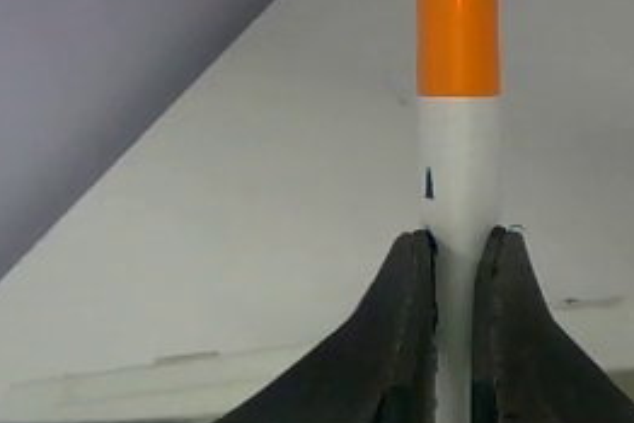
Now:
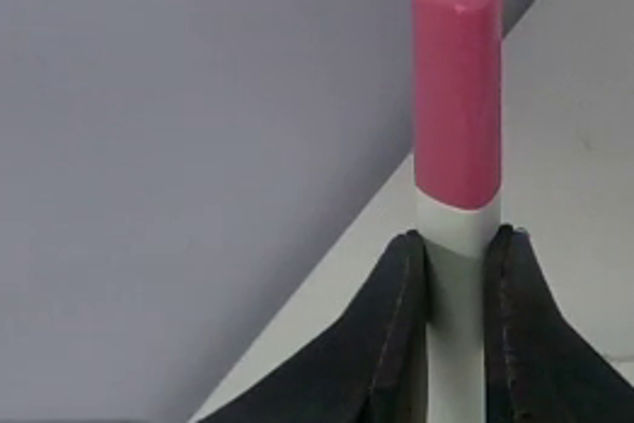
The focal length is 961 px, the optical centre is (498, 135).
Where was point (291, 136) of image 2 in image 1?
[37, 69]
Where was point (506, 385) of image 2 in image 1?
on the gripper
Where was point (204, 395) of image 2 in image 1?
out of view
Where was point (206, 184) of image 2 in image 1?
out of view
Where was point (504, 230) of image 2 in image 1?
on the gripper
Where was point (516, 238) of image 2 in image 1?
on the gripper
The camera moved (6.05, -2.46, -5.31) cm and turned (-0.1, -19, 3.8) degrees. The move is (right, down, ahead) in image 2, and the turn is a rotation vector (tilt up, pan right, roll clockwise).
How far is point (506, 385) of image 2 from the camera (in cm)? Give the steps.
Match in image 1: it moves with the camera, so can't triangulate
Estimated depth ≈ 8.8 cm
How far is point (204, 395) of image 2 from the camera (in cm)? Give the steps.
Match in image 1: out of view, so can't triangulate
Estimated depth ≈ 57.3 cm
